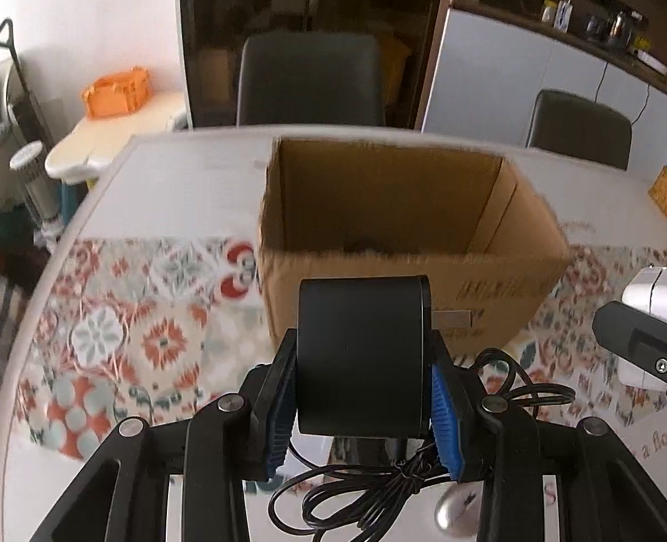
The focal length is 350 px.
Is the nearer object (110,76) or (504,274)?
(504,274)

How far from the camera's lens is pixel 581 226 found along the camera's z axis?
481 mm

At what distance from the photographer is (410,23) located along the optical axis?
0.94 metres

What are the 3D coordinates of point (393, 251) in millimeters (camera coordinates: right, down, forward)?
(71, -23, 408)

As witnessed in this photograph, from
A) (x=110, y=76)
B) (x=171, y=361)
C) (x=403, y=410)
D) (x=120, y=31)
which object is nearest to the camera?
(x=403, y=410)

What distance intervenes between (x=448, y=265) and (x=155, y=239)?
37.1 centimetres

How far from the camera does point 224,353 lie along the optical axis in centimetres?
32.5

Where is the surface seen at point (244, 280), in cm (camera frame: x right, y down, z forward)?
(-10.1, 1.1, 38.2)

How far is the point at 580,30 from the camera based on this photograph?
0.88 meters

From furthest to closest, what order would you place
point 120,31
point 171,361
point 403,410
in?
point 120,31 → point 171,361 → point 403,410

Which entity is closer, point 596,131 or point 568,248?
point 568,248

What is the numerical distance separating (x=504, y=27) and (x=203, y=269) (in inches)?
41.78

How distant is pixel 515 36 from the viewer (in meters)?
0.78

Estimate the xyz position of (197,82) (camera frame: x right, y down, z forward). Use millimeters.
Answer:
(-507, -667, 1047)

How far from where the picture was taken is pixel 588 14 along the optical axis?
90.7 cm

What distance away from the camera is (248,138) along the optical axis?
1.900ft

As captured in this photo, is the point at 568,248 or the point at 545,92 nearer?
the point at 568,248

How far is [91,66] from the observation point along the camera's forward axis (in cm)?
114.9

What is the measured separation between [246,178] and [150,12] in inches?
50.30

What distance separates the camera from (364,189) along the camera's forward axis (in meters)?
0.34

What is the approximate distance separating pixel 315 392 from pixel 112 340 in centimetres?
32.3

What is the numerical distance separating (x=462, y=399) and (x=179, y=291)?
13.97 inches

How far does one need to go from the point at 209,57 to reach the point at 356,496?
128.2cm
